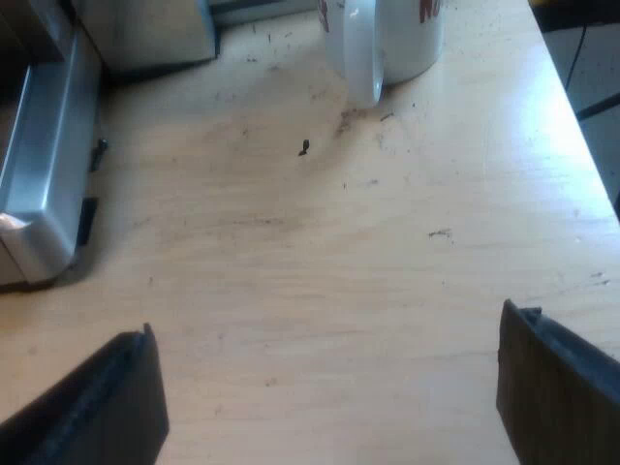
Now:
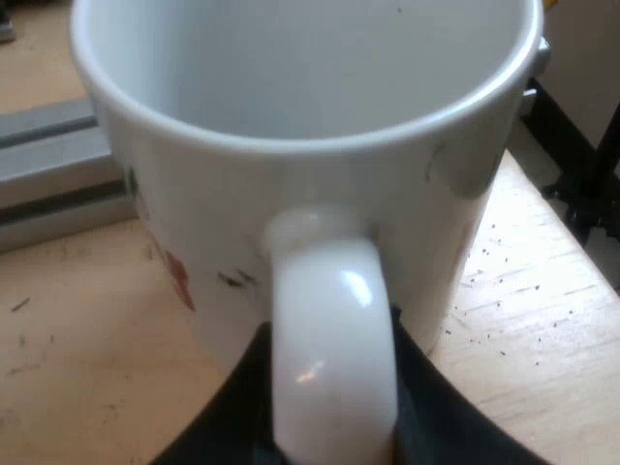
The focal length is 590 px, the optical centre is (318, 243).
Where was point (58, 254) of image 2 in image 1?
[302, 23]
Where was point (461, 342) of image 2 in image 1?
[466, 59]
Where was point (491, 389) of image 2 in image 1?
[473, 74]
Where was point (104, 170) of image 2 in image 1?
out of view
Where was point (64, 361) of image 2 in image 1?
[304, 58]
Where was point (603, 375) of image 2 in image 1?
[524, 71]
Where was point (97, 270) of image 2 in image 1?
[317, 29]
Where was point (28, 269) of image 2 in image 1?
[290, 28]
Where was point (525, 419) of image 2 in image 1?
[483, 83]
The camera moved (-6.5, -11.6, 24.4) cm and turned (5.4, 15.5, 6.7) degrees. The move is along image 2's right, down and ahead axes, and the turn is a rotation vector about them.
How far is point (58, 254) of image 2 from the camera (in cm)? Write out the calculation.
Same point in image 1: (302, 23)
Lens distortion: small
Corrected for the turn = (302, 23) rotated by (-5.4, -15.5, -6.7) degrees = (117, 88)
Disparity in y = 88 - 254 = -166 px
Pixels from centre = 88 - 243 = -155 px
Depth = (focal length * move down - pixels from centre * move ahead) / disparity = (590 * (-11.6) - (-155) * 24.4) / (-166) = (-6844 - (-3782)) / (-166) = -3062 / (-166) = 18.4 cm
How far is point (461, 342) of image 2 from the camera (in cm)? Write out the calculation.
Same point in image 1: (466, 59)
Lens distortion: small
Corrected for the turn = (466, 59) rotated by (-5.4, -15.5, -6.7) degrees = (284, 116)
Disparity in y = 116 - 342 = -226 px
Pixels from centre = 116 - 243 = -127 px
Depth = (focal length * move down - pixels from centre * move ahead) / disparity = (590 * (-11.6) - (-127) * 24.4) / (-226) = (-6844 - (-3098.8)) / (-226) = -3745.2 / (-226) = 16.6 cm
